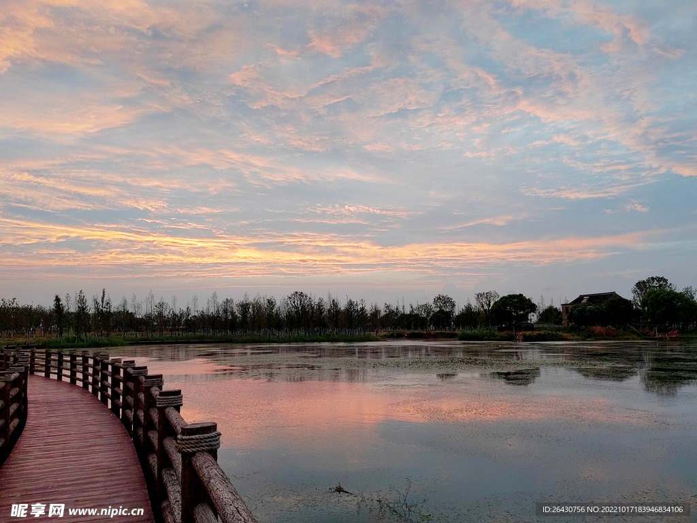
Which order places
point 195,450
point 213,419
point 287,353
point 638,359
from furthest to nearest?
point 287,353
point 638,359
point 213,419
point 195,450

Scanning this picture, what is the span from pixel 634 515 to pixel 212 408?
9.19 metres

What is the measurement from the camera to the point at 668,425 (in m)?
9.77

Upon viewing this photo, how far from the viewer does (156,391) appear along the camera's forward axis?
4.44 meters

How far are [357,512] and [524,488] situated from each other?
2.27 meters

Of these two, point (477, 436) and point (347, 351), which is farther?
point (347, 351)

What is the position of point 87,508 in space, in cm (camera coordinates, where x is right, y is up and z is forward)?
(-214, -203, 408)

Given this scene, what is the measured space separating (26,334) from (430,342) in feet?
139

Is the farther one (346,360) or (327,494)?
(346,360)

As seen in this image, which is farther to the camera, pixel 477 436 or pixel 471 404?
pixel 471 404

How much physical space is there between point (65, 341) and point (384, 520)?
42.1 m

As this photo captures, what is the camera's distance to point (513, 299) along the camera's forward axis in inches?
2569

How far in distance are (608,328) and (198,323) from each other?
50.8 meters

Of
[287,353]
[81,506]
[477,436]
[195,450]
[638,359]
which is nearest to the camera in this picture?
[195,450]

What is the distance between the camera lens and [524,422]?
10094 mm

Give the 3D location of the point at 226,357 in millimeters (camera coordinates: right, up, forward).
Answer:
(-7304, -5758, 29734)

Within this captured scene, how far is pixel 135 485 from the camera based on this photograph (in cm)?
462

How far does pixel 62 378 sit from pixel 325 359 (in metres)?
13.0

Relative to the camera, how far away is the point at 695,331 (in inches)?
2404

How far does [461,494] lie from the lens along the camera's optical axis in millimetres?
6293

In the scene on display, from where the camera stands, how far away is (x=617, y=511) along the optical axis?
5656mm

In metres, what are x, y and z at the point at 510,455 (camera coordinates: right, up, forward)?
(2.55, -3.05, 7.84)

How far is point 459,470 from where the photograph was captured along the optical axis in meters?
7.19
